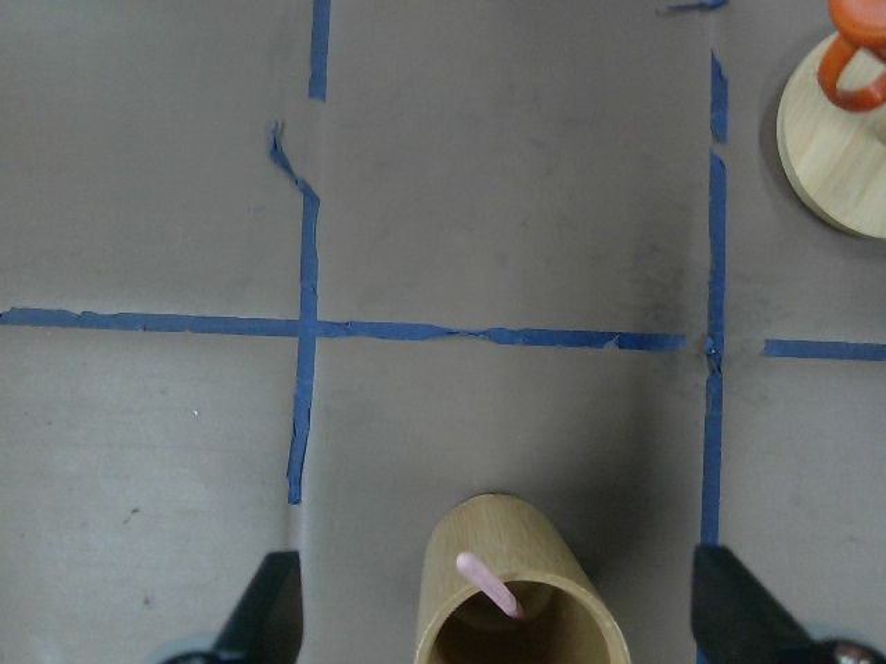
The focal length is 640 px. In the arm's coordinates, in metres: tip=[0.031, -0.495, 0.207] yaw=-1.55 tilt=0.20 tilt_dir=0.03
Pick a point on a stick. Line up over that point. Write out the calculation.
Stick: pixel (486, 581)
Where the gripper would land: (470, 472)
Error right in the image: about 0.002 m
Error up in the image: about -0.026 m
Image right, in the arm's axes = (cos(yaw), sin(yaw)) = (cos(-1.55), sin(-1.55)) = (0.021, -1.000)
Image up, in the arm's axes = (-sin(yaw), cos(yaw)) = (1.000, 0.021)
Move = error right * image right + error up * image up = 0.002 * (0.021, -1.000) + (-0.026) * (1.000, 0.021) = (-0.026, -0.003) m
New position = tip + move = (0.031, -0.495) + (-0.026, -0.003) = (0.005, -0.498) m
Length of the move = sqrt((-0.026)^2 + (-0.003)^2) = 0.026 m
Lined up before the move (within 0.02 m)? 0.026 >= 0.02, so no
